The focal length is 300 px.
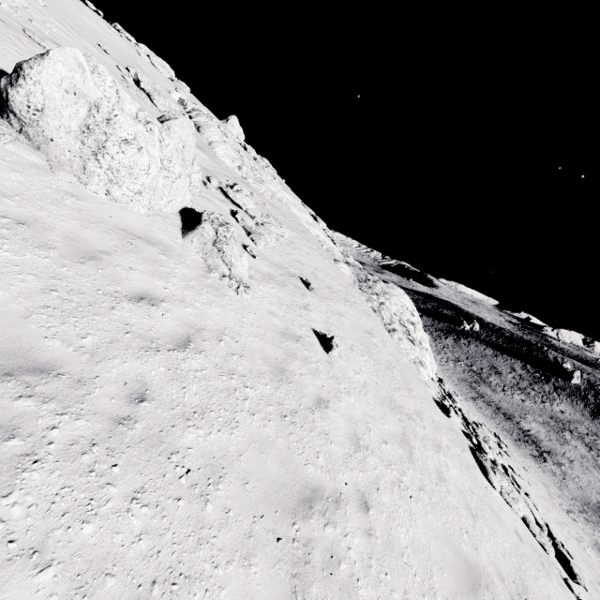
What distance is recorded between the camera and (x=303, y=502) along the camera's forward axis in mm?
4492

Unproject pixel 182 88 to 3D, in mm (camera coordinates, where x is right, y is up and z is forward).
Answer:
(-9958, 17892, 25391)

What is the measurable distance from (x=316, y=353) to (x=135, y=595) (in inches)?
244

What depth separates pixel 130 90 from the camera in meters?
14.6

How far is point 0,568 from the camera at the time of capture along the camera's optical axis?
2297 millimetres

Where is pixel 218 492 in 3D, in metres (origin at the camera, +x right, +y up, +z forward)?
(-1.02, -2.42, 3.77)

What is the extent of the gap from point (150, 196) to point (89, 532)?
7021 millimetres

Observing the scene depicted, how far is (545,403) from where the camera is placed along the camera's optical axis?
177 feet

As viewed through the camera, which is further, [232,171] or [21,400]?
[232,171]

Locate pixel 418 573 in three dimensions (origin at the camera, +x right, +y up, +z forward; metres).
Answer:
(1.96, -4.52, 4.96)

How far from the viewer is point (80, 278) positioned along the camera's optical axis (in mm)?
4848

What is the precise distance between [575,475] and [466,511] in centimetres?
4058

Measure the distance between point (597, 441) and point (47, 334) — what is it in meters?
70.5

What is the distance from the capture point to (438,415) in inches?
487

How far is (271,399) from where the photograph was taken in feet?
18.8

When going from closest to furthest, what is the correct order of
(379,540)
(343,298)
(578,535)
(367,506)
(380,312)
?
1. (379,540)
2. (367,506)
3. (343,298)
4. (380,312)
5. (578,535)

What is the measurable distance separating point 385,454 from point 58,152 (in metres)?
9.82

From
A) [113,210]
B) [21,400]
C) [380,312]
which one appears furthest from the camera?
[380,312]

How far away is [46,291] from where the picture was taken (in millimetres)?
4301

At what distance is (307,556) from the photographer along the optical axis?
3.91 metres

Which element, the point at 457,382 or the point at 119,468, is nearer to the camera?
the point at 119,468

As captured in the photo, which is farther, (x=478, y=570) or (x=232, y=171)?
(x=232, y=171)

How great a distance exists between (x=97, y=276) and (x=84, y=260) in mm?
389
